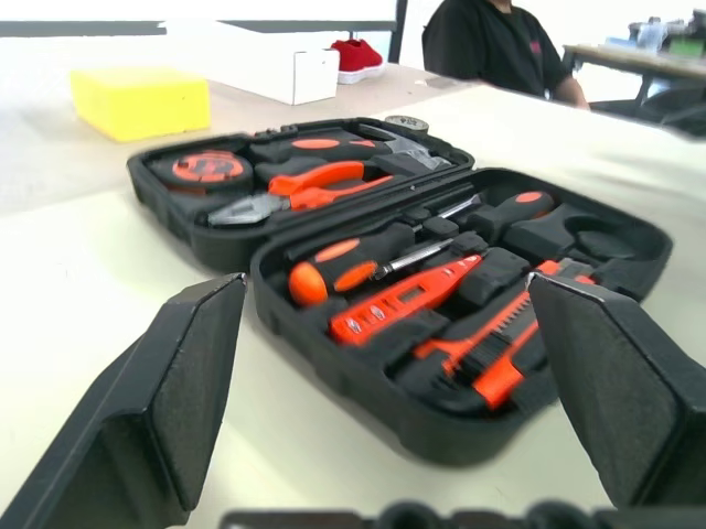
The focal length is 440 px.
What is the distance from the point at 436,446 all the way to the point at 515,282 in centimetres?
11.0

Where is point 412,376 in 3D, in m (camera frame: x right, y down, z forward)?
(0.023, 0.041, 0.163)

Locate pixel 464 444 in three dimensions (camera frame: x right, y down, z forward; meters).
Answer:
(0.037, 0.058, 0.142)

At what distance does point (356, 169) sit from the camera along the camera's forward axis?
0.322 metres

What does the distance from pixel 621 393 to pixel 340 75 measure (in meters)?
0.691

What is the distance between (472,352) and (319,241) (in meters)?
0.097

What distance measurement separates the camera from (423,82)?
0.776 metres

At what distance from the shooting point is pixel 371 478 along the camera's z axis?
145 mm

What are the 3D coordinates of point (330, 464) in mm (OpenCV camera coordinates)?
(-7, 67, 148)

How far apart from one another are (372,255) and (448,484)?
11.5 cm

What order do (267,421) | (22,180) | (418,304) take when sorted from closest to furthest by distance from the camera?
(267,421), (418,304), (22,180)

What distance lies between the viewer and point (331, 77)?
58.6 centimetres

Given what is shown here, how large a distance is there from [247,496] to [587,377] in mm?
107

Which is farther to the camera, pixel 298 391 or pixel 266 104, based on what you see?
pixel 266 104

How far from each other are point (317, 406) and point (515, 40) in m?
1.172

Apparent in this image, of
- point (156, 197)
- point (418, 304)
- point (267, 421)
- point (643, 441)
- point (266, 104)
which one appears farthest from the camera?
point (266, 104)

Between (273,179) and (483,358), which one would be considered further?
(273,179)

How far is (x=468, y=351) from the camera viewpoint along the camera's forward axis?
17.7 cm

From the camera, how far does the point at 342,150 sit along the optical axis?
1.112 feet

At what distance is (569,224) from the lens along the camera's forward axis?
0.293 metres

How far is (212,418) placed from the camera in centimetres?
8.1

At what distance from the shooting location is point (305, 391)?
0.172 meters

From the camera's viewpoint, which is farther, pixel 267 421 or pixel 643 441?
pixel 267 421
